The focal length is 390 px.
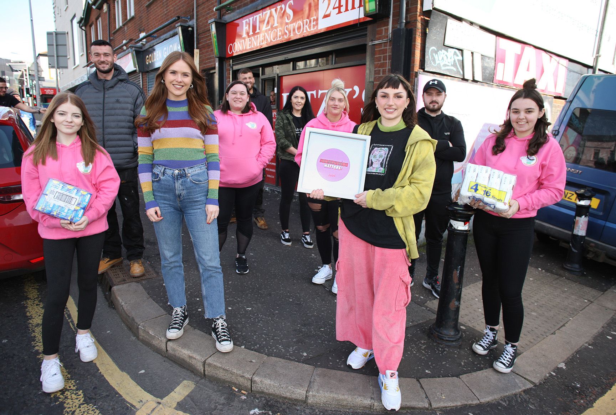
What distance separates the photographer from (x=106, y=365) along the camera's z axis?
2787 mm

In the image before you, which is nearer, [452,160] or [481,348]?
[481,348]

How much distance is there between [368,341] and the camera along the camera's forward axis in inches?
105

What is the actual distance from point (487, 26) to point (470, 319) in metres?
4.61

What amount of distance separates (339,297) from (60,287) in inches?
72.7

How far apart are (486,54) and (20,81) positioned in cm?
4593

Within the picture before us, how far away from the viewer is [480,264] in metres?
2.88

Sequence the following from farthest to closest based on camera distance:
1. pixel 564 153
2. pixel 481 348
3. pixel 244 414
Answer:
1. pixel 564 153
2. pixel 481 348
3. pixel 244 414

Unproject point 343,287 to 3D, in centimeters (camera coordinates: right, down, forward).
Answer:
(24, 54, 263)

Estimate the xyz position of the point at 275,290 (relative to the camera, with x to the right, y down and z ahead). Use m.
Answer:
(-0.33, 0.83, 3.86)

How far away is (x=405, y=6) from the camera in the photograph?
5098 millimetres

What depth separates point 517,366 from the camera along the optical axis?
2863mm

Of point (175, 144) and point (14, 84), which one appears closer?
point (175, 144)

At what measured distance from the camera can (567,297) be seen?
167 inches

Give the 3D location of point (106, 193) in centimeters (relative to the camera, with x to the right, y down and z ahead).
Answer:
(-141, -10, 272)

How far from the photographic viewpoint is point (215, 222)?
9.46 ft

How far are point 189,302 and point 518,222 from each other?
277 cm

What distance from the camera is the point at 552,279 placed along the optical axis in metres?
4.73

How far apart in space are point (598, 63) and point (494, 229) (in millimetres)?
8463

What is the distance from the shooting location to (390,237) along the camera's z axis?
234 cm

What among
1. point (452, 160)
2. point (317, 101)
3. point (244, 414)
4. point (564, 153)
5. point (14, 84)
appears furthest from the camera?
point (14, 84)

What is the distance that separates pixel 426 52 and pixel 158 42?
9805mm

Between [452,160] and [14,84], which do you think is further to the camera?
[14,84]
